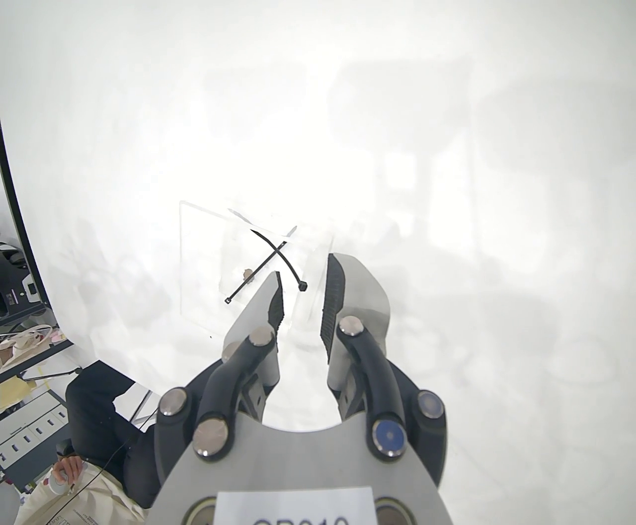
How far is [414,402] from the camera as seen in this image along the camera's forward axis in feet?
0.220

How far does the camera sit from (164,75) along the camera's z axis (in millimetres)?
169

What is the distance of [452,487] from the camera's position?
19.6 cm

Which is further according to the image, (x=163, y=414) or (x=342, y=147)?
(x=342, y=147)

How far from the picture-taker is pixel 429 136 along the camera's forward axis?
0.405ft

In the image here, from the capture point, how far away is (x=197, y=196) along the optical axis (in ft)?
0.643

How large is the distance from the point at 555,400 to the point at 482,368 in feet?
0.169

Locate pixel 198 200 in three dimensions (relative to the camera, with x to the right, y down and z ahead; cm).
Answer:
(-9.5, -5.2, 19.8)

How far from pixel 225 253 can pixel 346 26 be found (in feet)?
0.580

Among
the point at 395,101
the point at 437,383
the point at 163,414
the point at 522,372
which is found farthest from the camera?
the point at 437,383

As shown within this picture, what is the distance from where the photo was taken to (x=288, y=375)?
227 mm

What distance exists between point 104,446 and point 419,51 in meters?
1.334

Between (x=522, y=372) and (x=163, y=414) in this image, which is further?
(x=522, y=372)

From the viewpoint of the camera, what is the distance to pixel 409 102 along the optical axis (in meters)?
0.121

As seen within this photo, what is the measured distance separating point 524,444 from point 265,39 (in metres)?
0.329

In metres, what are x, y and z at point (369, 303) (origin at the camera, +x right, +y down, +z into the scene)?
(0.023, 0.017, 0.094)

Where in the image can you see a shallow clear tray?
[198, 258]

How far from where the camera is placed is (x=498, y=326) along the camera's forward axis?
14.2 centimetres
